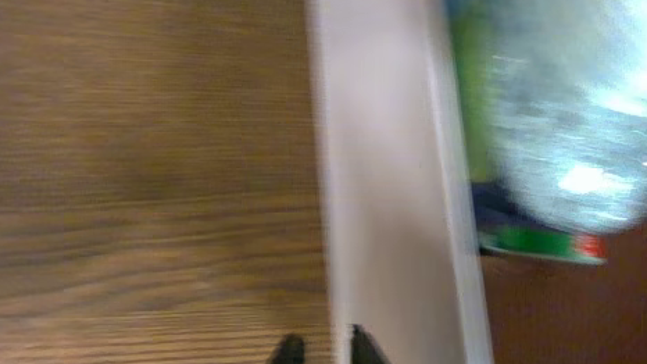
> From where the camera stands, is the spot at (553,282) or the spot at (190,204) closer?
the spot at (190,204)
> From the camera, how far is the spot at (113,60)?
Approximately 17.1 centimetres.
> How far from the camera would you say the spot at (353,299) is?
I'd estimate 17.1 centimetres.
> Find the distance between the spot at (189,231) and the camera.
About 16.4 centimetres.
